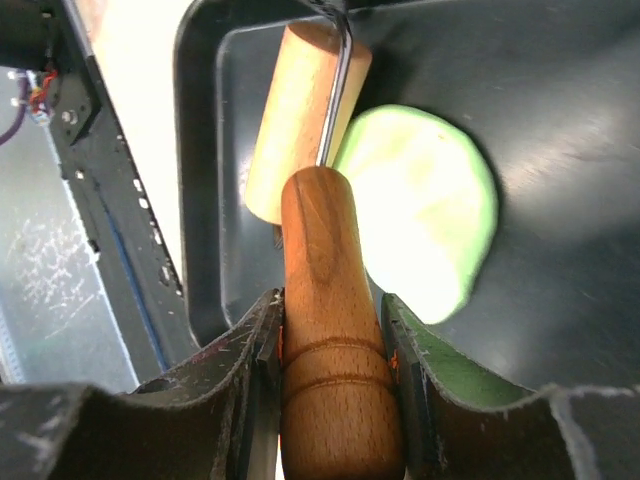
Q: From where this photo was taken, how far away is pixel column 276, row 352? I need it in m. A rough figure will do. Answer in JSON.
A: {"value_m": 0.11}
Q: What distance is there between pixel column 109, row 295 and pixel column 550, row 297? I need it in m. A rough figure will do. Answer in JSON.
A: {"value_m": 0.40}
Q: Check: pixel column 389, row 283 nearer than 0.096m to camera? Answer in JSON.
A: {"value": false}
